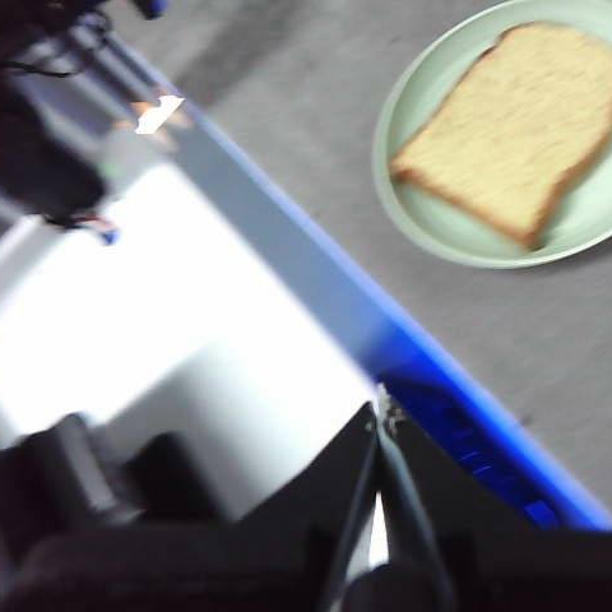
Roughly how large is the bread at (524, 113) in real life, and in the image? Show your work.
Actual size ≈ 14.3 cm
Edges: (460, 206), (582, 32)
Size in pixels = sqrt((582 - 460)^2 + (206 - 32)^2) = 213 px
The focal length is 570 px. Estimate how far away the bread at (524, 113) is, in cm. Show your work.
Distance = focal length * actual size / size in pixels = 570 * 14.3 / 213 = 38.3 cm
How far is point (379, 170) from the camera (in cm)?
42.4
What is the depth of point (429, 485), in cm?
9.1
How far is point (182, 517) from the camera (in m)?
0.384
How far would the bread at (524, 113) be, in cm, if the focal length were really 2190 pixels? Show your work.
Distance = focal length * actual size / size in pixels = 2190 * 14.3 / 213 = 147.0 cm
